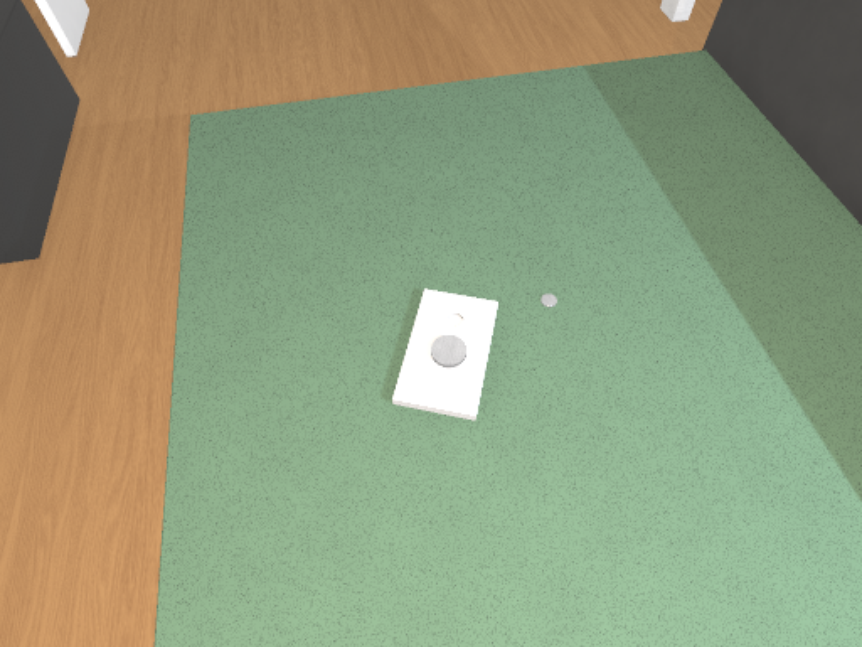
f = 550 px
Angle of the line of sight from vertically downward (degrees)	34 degrees
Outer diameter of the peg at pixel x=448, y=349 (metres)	0.048 metres
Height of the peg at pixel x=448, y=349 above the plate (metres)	0.007 metres
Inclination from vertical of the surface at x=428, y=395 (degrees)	90 degrees
